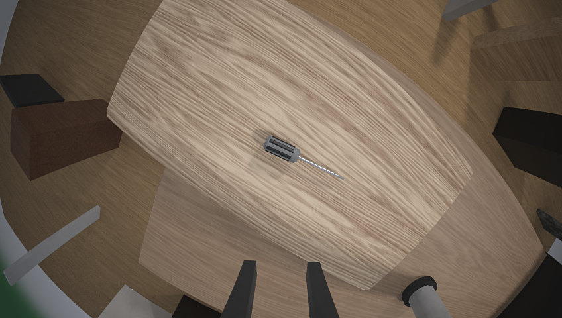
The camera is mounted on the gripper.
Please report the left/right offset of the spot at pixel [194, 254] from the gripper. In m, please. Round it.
0.18 m left.

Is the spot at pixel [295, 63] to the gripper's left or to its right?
Right.

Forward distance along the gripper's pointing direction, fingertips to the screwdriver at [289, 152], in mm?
212 mm.

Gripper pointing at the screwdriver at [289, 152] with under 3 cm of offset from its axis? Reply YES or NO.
YES.

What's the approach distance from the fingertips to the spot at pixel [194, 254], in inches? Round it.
9 in.

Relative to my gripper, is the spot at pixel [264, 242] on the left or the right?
Left.

